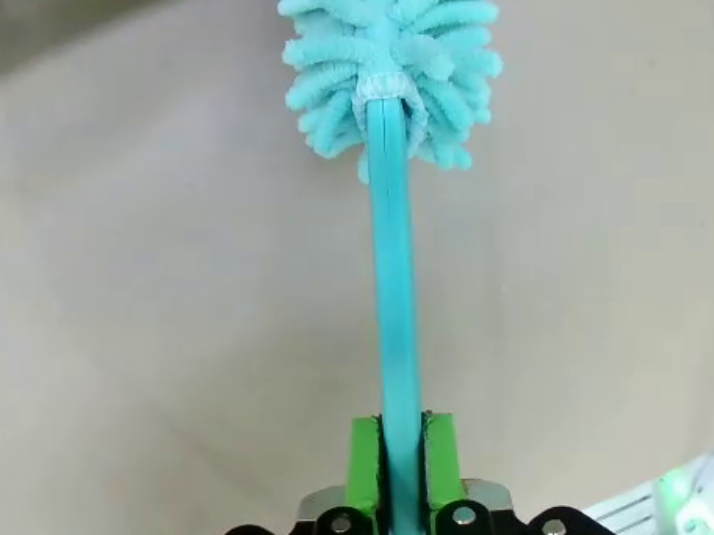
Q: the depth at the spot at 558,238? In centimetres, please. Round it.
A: 34 centimetres
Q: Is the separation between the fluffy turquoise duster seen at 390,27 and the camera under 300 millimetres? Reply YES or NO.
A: YES
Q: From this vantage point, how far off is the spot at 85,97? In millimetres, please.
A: 310 millimetres
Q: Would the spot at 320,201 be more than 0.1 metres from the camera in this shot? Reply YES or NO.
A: YES
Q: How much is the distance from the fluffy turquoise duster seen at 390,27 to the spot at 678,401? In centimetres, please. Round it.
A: 36 centimetres
